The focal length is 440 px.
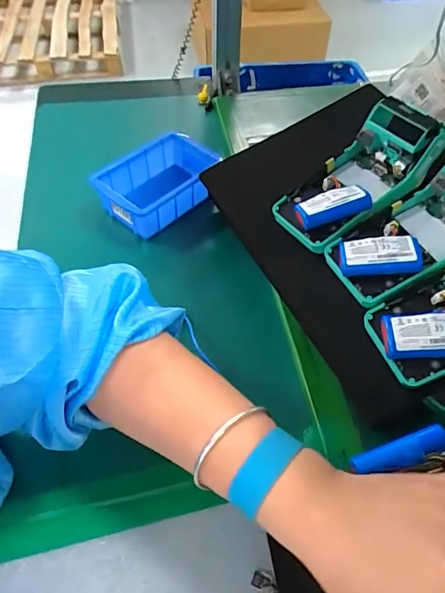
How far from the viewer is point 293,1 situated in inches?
70.32

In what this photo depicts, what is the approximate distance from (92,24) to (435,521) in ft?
8.636

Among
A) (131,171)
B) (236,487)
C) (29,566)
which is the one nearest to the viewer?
(236,487)

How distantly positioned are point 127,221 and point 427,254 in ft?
1.119

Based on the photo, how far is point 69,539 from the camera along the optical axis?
0.344 m

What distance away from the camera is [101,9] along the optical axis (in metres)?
2.203

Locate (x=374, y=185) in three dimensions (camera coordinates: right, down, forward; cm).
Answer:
(16.2, -11.9, 46.7)

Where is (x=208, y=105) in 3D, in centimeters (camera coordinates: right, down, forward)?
(-2.4, -31.7, 72.3)

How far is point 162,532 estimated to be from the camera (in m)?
0.346

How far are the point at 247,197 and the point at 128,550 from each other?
0.343 metres

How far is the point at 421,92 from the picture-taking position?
0.555m

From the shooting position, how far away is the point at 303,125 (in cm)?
53.2

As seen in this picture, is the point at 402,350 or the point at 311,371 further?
the point at 311,371

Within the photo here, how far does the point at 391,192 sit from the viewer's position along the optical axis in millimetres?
432

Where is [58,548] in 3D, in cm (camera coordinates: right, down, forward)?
(-12.7, 19.6, 34.0)

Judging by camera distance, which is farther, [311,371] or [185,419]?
[311,371]

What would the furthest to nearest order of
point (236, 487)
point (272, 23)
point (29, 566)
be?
point (272, 23)
point (29, 566)
point (236, 487)

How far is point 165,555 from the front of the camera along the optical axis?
1.102 feet

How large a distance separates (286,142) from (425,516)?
15.93 inches

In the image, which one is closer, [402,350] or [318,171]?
[402,350]

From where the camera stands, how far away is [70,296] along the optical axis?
0.972ft

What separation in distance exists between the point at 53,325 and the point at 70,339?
0.055 feet

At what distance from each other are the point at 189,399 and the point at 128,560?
0.151 metres
